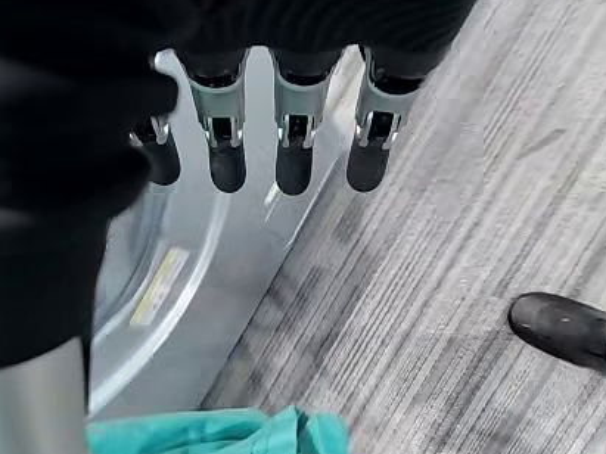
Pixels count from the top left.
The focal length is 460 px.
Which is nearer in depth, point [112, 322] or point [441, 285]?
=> Point [112, 322].
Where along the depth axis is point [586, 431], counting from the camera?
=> 505mm.
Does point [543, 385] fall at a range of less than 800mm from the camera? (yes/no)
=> Yes.
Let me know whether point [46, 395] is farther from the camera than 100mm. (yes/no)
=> No.
